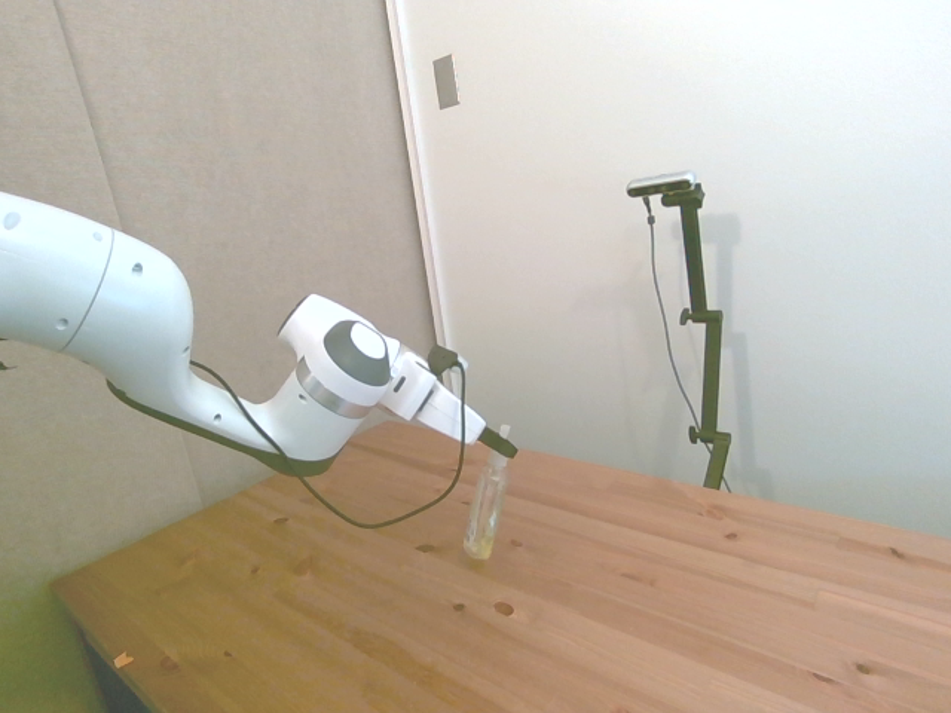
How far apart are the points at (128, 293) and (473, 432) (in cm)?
39.0
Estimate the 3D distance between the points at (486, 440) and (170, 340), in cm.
42.7
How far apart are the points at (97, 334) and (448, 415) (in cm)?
36.3
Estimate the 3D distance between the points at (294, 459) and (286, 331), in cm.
14.9
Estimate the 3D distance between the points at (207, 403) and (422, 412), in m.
0.234
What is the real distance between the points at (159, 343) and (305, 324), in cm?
19.9
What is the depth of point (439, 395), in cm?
69.0
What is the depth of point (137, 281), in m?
0.452
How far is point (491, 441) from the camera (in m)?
0.796
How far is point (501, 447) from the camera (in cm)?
80.6
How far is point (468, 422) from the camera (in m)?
0.696
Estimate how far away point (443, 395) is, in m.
0.690
